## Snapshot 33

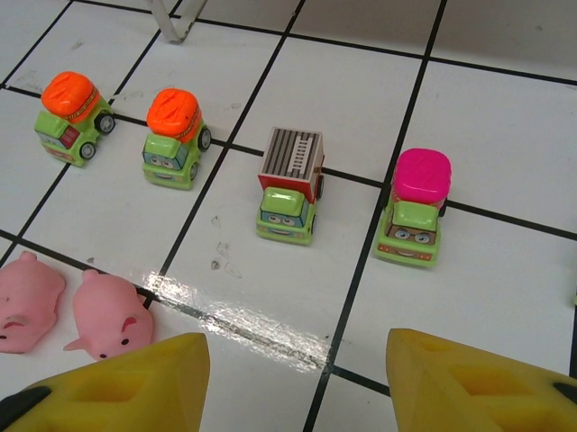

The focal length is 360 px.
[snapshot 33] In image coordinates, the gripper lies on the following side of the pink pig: right.
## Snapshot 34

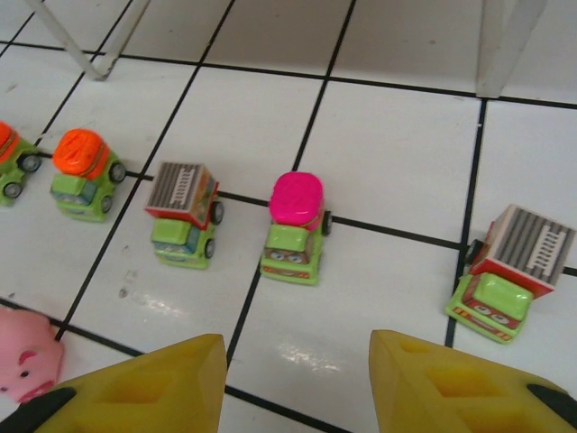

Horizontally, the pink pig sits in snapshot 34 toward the left.
